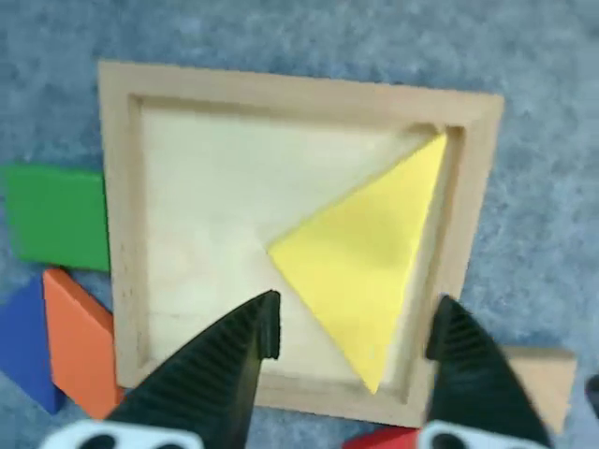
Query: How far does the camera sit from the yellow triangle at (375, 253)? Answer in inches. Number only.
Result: 5.5
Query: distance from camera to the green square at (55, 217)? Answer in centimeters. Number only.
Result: 14.3
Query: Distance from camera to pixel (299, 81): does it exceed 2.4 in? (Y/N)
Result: Y
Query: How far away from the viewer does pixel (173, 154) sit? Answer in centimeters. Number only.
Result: 14.1
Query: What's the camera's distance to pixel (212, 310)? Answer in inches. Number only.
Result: 6.2
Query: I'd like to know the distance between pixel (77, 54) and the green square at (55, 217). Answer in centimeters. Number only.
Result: 5.4
